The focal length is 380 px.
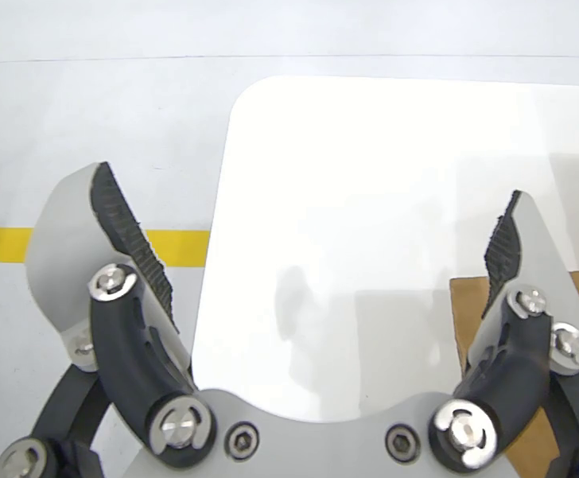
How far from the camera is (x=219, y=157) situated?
1.094 metres

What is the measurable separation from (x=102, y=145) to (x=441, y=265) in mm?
1120

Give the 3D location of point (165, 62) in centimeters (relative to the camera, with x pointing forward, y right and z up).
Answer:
(120.8, -41.2, 57.8)

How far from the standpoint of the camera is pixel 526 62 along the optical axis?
3.615 ft

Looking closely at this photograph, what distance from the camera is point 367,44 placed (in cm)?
116.7

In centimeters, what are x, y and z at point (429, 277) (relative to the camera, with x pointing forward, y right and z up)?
(29.3, 10.7, -3.0)

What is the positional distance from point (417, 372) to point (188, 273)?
2.622 ft

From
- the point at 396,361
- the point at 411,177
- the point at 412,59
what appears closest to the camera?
the point at 396,361

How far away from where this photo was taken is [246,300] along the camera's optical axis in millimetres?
299

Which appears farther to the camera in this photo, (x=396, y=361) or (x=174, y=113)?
(x=174, y=113)

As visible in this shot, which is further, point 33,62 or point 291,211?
point 33,62

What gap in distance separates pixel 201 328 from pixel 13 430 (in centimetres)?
92.8

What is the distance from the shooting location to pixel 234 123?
1.125ft

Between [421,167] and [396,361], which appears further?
[421,167]

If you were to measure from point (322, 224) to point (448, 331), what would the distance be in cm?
12.2

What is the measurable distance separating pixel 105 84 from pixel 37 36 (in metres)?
0.385

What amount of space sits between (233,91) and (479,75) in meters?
0.785

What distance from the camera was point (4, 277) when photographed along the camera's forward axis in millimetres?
1047

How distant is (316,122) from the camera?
0.338m

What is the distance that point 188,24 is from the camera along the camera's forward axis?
125.1cm

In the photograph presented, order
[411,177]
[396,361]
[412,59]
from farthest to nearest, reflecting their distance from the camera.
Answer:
[412,59]
[411,177]
[396,361]

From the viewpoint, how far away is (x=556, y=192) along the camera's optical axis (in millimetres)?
303

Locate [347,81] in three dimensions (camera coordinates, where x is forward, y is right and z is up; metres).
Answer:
(0.347, 0.056, 0.150)
